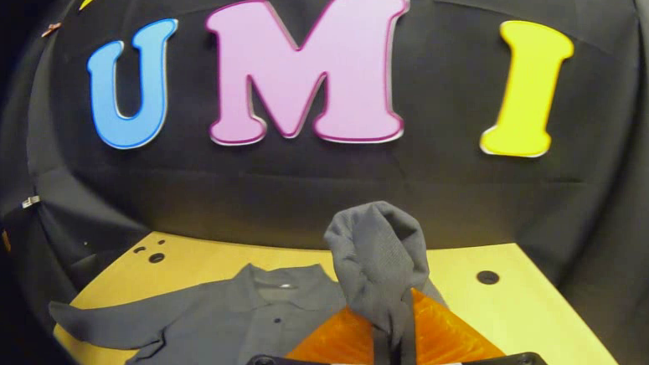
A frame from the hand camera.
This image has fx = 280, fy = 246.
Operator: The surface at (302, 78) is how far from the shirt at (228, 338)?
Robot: 0.520 m
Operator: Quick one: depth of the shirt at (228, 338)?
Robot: 0.380 m
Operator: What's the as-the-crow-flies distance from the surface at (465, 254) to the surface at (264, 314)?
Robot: 0.467 m
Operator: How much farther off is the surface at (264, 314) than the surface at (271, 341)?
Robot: 0.072 m
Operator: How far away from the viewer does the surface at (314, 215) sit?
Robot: 0.571 m
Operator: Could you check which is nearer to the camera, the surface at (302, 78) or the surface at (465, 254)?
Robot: the surface at (302, 78)
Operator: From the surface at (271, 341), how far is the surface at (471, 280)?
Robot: 0.405 m
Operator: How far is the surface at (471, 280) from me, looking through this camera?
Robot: 0.455 m
